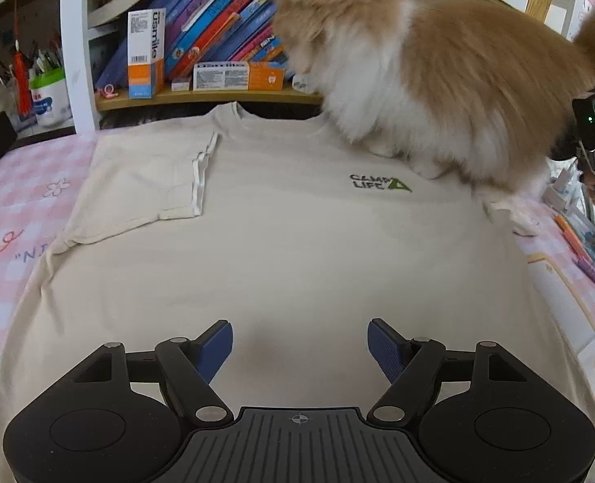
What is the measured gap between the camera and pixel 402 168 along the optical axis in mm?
388

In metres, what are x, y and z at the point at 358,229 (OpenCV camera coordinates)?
(0.057, -0.011, 0.282)

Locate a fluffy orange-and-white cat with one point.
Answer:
(443, 74)

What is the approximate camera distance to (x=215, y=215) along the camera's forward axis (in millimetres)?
271

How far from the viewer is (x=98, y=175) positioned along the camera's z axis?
0.296m

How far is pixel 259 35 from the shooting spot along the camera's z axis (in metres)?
0.417

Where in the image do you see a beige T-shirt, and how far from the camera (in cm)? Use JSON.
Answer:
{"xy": [284, 240], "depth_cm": 26.0}

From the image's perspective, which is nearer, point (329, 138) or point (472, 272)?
point (472, 272)

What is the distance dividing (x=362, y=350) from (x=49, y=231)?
11.83 inches

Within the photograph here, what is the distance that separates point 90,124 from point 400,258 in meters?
0.477

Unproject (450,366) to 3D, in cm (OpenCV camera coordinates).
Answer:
(4.8, 3.9, 8.2)

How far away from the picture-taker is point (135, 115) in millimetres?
440

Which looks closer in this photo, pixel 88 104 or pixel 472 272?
pixel 472 272

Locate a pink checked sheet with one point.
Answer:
(12,216)

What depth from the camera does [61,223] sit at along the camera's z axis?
23.7 centimetres

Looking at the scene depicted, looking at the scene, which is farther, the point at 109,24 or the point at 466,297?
the point at 109,24

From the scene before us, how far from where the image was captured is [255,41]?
42.3 cm

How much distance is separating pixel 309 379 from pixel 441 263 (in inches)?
6.66

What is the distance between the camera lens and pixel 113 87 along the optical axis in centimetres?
38.4

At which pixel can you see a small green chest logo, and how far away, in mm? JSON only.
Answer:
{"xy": [380, 183], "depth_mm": 349}

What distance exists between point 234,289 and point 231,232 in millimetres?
60
